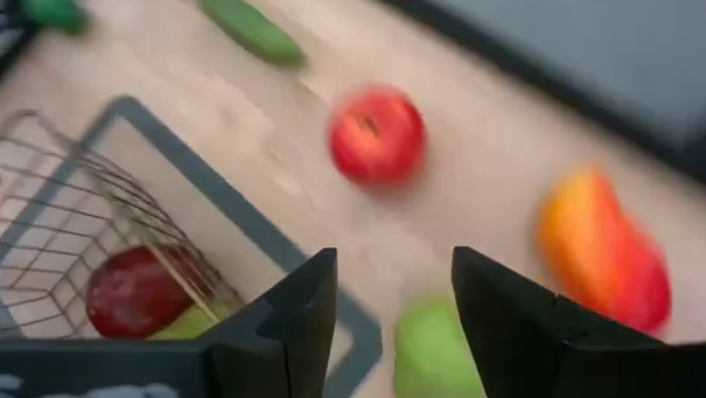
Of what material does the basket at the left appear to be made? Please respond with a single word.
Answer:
Metal
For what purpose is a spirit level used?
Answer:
A spirit level is used to check whether a surface is horizontal or vertical.
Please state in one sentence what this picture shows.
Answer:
A slightly blurred view past two black gripper fingers shows red, green and orange-red fruits and a long green vegetable on a pale surface, with a basket holding further items at the left.
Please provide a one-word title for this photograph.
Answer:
Produce
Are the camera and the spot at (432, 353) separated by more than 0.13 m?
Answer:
yes
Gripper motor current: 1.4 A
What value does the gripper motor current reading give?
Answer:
1.4 A
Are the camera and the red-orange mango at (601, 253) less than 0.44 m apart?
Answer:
yes
